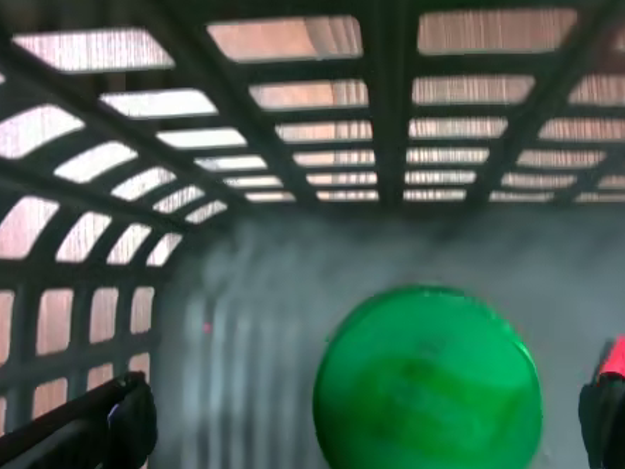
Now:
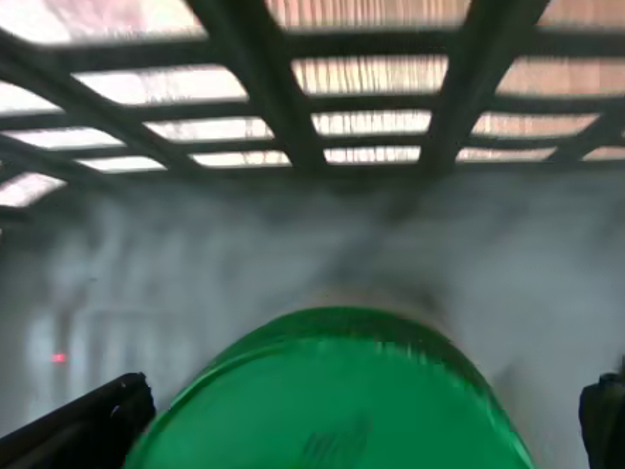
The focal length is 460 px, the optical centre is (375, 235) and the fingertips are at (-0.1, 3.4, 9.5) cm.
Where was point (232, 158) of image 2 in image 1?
[339, 194]
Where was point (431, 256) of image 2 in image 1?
[468, 269]
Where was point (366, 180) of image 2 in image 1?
[424, 212]
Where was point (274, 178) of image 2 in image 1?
[362, 210]
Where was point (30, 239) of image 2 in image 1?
[194, 245]
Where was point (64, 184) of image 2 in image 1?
[226, 209]
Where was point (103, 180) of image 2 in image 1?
[251, 207]
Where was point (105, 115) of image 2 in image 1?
[273, 150]
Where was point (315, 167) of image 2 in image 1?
[393, 202]
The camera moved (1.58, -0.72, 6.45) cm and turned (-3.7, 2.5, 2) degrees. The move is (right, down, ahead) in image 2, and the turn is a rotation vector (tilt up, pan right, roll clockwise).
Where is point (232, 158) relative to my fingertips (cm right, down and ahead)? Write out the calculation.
In image 1: (339, 194)
Lens distortion: small
With the camera's turn undone = (339, 194) rotated by (3.7, -2.5, -2) degrees = (316, 165)
Parallax in x = 316 - 232 = 84 px
Pixels from centre = 316 - 375 = -59 px
Depth = (focal length · move right - pixels from centre · move ahead) / parallax = (460 · 1.58 - (-59) · 6.45) / 84 = (726.8 - (-380.55)) / 84 = 1107.35 / 84 = 13.2 cm
Right of the camera = (x - centre x) · depth / focal length = (232 - 375) · 13.2 / 460 = -4.1 cm
Down from the camera = (y - centre y) · depth / focal length = (158 - 235) · 13.2 / 460 = -2.2 cm
From the fingertips = (right, down, depth) - fingertips = (-4.1, -2.2, 13.2) - (-0.1, 3.4, 9.5) = (-4.0, -5.6, 3.7) cm
Between the fingers? no
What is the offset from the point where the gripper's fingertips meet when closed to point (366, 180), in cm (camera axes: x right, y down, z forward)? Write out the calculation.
In image 1: (424, 212)
Lens distortion: small
With the camera's turn undone = (424, 212) rotated by (3.7, -2.5, -2) degrees = (403, 181)
Parallax in x = 403 - 366 = 37 px
Pixels from centre = 403 - 375 = 28 px
Depth = (focal length · move right - pixels from centre · move ahead) / parallax = (460 · 1.58 - 28 · 6.45) / 37 = (726.8 - 180.6) / 37 = 546.2 / 37 = 14.8 cm
Right of the camera = (x - centre x) · depth / focal length = (366 - 375) · 14.8 / 460 = -0.3 cm
Down from the camera = (y - centre y) · depth / focal length = (180 - 235) · 14.8 / 460 = -1.8 cm
From the fingertips = (right, down, depth) - fingertips = (-0.3, -1.8, 14.8) - (-0.1, 3.4, 9.5) = (-0.2, -5.2, 5.3) cm
Between the fingers? no
